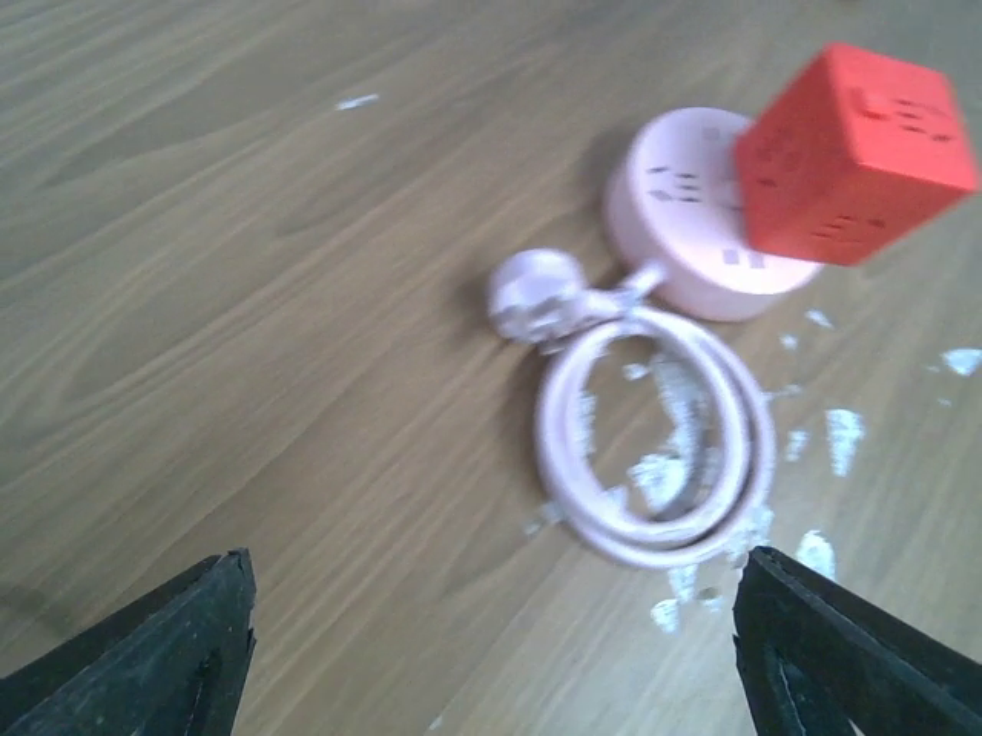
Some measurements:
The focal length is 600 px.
For the jaws to reach the pale pink round socket at <672, 210>, they need to travel 3.1 in right, 0.9 in up and 7.6 in forward.
The forward offset of the orange-red cube adapter at <861, 152> from the gripper's fingertips along the approach axis is 6.0 in.
To point right at the orange-red cube adapter at <861, 152>, I need to shift 5.1 in right and 2.1 in up.
